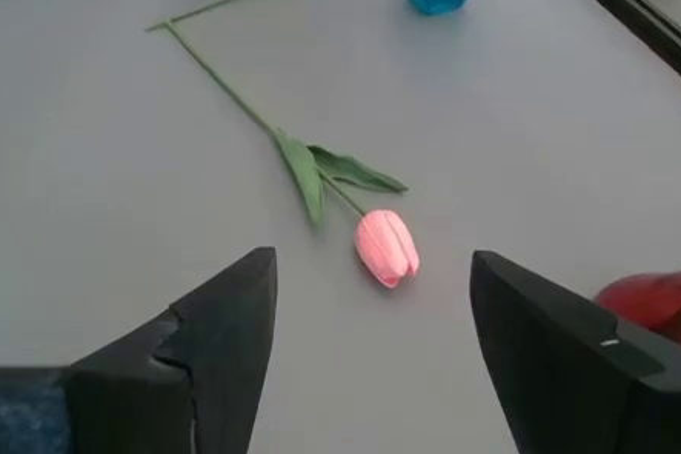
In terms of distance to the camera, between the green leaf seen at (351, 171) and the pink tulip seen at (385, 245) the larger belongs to the green leaf.
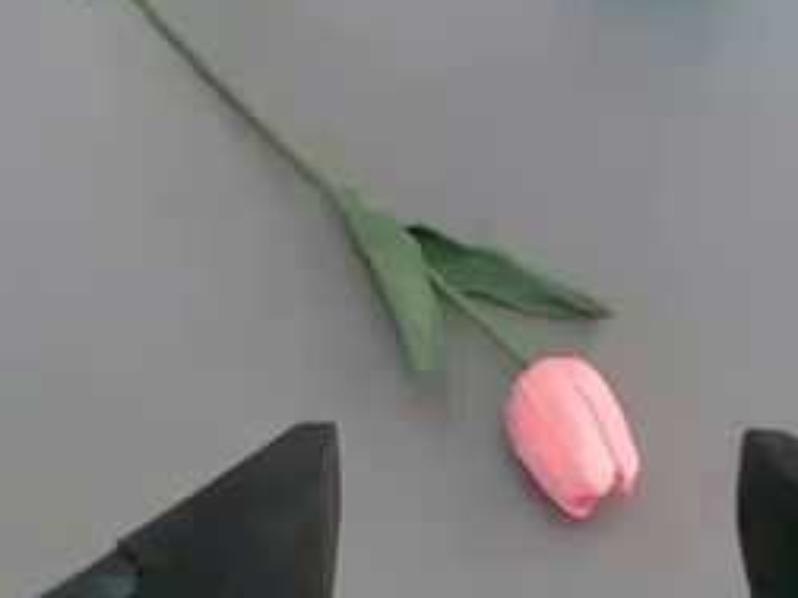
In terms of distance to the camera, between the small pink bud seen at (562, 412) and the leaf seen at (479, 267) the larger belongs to the leaf.
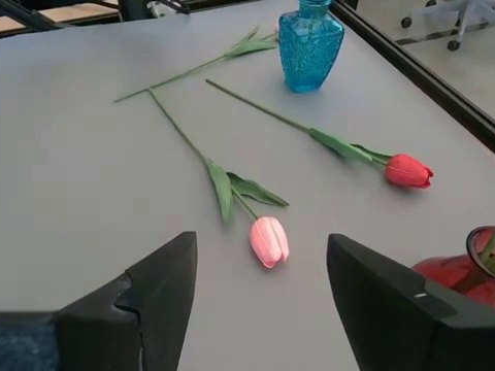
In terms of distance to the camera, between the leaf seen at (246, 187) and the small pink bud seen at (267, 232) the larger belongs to the leaf.
